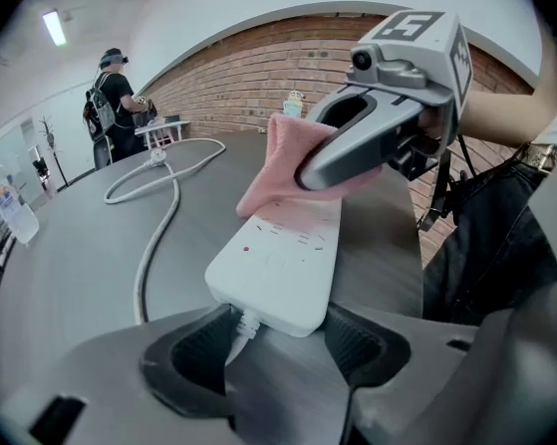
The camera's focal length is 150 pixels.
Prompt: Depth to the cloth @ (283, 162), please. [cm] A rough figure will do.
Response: 10cm

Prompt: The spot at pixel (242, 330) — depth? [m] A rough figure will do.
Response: 0.09m

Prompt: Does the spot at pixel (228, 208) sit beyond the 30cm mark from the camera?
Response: no

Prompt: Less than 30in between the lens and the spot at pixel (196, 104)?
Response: no

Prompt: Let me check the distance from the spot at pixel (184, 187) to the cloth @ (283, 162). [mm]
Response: 217mm

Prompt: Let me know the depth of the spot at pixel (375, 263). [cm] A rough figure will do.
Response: 15cm

